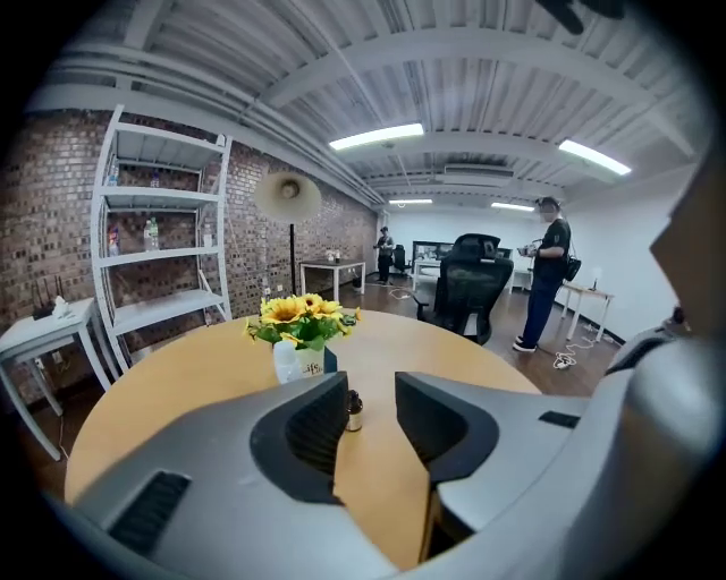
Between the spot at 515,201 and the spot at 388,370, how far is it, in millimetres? around 6135 millimetres
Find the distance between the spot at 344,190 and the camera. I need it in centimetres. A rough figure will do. around 377 centimetres
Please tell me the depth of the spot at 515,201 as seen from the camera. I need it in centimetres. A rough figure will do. around 379 centimetres
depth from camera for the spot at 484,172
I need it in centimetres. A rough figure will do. around 261 centimetres
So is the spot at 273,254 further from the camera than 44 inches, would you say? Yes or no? yes
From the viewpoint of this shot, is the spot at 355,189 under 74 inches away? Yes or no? no
